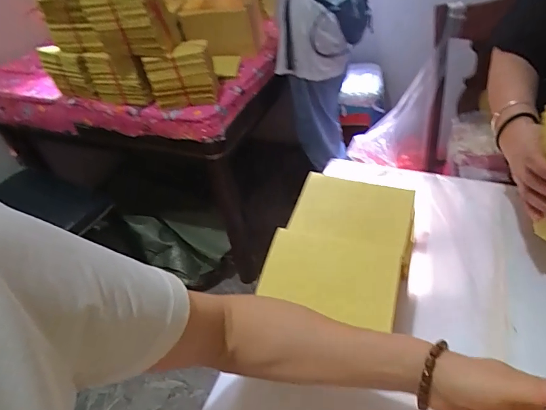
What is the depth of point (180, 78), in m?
1.05
